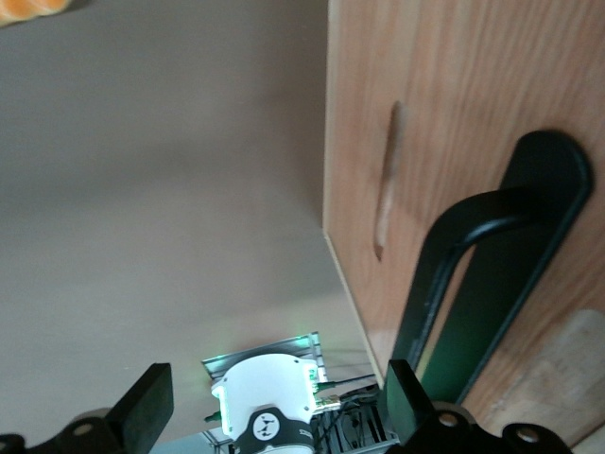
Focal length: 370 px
Depth estimate for the spot at [197, 238], please. Answer in cm.
=> It's roughly 43.2 cm from the lens.
Which of the spot at [565, 96] and the handle located at [473, 274] is at the front, depth-wise?
=> The spot at [565, 96] is closer.
Can you tell how far the spot at [372, 188] is from the camera (cm)?
=> The depth is 27.5 cm.
